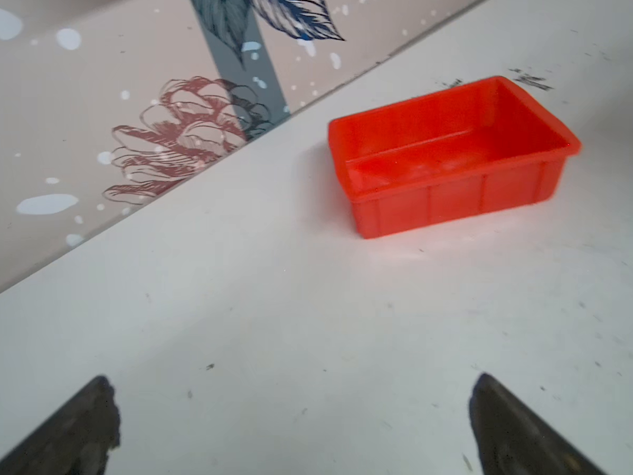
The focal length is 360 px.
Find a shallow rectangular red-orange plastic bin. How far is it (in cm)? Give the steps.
Pixel: (465, 151)
Opposite edges: (441, 90), (472, 215)
Apparent size = sqrt((472 - 441)**2 + (215 - 90)**2) = 129 px
Actual size ~ 13.8 cm
Depth = focal length * actual size / apparent size = 360 * 13.8 / 129 = 38.5 cm
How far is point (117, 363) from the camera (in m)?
0.324
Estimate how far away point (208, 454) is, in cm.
25.1
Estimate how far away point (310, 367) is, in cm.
27.7
